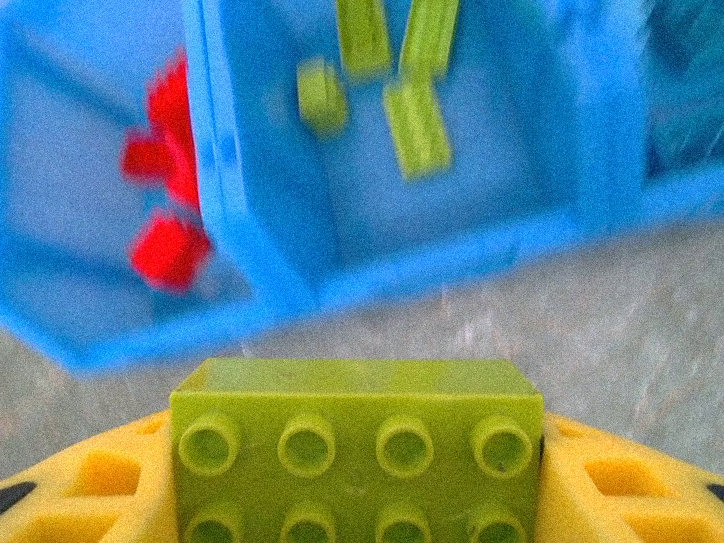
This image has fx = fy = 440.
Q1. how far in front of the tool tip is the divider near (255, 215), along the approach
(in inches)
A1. 4.3in

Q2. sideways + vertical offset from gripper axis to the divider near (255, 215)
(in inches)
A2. left: 1.9in and up: 0.4in

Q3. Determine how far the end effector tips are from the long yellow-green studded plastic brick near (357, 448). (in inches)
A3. 0.9in

